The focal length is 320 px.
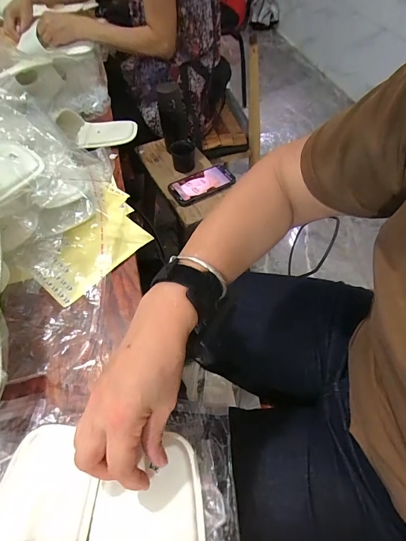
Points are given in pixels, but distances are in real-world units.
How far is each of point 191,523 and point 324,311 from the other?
34.4 centimetres

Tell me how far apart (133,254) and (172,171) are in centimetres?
46.4

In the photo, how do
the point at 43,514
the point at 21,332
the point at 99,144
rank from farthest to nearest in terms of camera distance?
1. the point at 99,144
2. the point at 21,332
3. the point at 43,514

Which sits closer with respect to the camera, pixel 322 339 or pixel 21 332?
pixel 21 332

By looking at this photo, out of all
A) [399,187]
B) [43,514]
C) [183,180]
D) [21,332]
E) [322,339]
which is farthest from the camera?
[183,180]

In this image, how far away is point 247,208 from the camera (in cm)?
33.1

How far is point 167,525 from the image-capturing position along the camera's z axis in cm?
26.5

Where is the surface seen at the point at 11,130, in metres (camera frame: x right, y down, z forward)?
(-0.270, -0.197, 0.449)

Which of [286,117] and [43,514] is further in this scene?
[286,117]

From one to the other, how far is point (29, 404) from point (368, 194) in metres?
0.367

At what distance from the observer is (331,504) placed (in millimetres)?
344

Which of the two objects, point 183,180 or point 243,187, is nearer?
point 243,187

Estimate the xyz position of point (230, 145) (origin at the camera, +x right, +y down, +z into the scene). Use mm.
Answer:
(90, -404, 1028)

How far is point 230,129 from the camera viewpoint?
1.072 meters

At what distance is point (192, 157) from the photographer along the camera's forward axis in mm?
839

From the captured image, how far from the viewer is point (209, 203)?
0.771m

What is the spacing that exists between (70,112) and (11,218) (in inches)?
12.48

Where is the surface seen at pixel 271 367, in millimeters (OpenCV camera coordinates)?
(103, 146, 481)

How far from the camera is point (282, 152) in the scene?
0.340 metres

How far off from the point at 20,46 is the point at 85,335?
3.247ft

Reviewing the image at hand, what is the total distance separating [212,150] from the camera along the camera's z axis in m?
1.014

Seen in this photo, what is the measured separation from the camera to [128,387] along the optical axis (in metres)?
0.246

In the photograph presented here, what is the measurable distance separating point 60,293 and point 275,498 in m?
0.355
